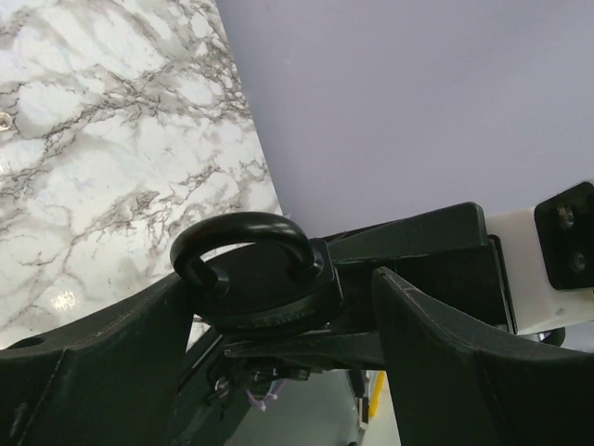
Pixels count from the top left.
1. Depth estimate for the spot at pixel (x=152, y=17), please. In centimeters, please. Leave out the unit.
51.0
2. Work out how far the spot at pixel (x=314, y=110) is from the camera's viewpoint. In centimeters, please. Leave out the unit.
70.8
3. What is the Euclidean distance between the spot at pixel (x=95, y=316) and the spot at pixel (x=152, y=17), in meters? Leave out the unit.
0.548
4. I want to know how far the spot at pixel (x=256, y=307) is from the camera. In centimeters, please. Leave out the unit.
12.8
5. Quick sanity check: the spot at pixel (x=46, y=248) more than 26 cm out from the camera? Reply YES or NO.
YES
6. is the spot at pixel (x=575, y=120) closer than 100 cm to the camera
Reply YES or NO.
YES
